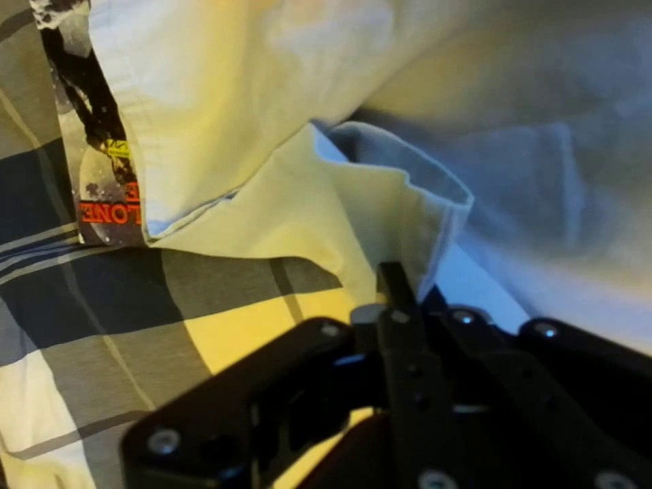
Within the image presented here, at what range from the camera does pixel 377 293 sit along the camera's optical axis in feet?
0.518

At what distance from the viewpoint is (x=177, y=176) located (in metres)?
0.289

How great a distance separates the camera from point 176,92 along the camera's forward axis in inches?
10.50

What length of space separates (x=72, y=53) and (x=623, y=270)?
0.313 meters

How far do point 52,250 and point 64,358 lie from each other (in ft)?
0.310

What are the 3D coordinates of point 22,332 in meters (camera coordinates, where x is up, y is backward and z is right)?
(-0.070, -0.388, -0.242)

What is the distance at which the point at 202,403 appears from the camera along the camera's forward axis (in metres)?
0.094

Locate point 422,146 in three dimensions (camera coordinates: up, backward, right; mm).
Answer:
(39, -200, 38)

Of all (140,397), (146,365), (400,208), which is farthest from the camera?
(140,397)

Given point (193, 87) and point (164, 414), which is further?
point (193, 87)

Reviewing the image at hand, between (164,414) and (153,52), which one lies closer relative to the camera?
(164,414)

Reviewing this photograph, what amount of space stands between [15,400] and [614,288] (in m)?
0.441

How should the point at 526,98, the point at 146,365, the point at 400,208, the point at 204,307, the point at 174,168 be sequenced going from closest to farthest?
1. the point at 400,208
2. the point at 526,98
3. the point at 174,168
4. the point at 204,307
5. the point at 146,365

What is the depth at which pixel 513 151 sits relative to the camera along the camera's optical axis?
0.611 ft

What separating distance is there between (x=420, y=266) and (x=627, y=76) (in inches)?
3.70

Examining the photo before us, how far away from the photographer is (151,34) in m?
0.257

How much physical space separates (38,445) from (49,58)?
0.312 m

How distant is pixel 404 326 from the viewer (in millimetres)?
125

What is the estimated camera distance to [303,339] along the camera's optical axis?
11.6 cm

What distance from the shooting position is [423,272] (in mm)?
149

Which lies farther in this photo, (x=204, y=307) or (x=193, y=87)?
(x=204, y=307)

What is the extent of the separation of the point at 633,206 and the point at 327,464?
0.487ft

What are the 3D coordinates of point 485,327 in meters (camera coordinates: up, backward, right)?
(-0.021, -0.126, 0.040)
